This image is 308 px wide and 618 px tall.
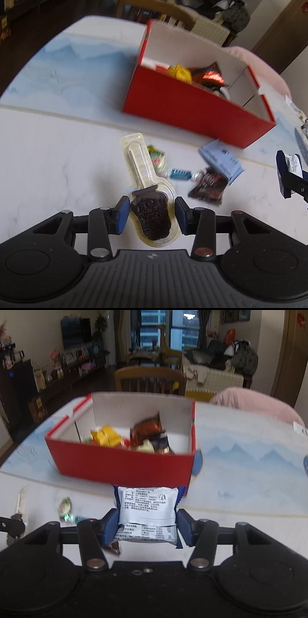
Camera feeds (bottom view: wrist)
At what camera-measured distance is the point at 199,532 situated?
0.308ft

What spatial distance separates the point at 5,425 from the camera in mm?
1558

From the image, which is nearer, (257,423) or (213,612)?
(213,612)

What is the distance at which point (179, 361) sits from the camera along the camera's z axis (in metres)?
3.894

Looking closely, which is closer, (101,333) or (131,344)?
(101,333)

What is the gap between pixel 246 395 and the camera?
2.426 ft

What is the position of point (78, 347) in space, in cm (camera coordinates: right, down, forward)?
(-166.5, -264.2, 306.3)

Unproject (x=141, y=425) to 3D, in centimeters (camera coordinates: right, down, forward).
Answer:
(-2.9, -9.2, 41.4)

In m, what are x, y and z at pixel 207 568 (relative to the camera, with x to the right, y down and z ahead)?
(0.019, 0.036, 0.052)

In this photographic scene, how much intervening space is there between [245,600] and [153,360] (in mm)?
3692

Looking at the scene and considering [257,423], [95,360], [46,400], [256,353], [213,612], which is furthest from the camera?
[95,360]

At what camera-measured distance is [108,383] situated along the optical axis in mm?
3094

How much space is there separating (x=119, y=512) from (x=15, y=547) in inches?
3.78

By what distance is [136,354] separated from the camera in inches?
123.22

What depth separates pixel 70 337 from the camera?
2678 millimetres

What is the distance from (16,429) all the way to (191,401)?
8.144 ft

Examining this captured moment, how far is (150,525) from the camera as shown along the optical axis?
13.7 cm

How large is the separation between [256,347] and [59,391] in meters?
3.010

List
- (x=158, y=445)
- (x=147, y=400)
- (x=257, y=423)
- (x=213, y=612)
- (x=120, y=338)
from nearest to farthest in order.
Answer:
(x=213, y=612) < (x=158, y=445) < (x=147, y=400) < (x=257, y=423) < (x=120, y=338)

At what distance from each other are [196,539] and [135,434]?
1.149 ft

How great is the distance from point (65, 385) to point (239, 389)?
296.3 centimetres

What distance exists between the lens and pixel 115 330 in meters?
3.663

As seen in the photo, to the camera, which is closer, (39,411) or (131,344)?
(39,411)
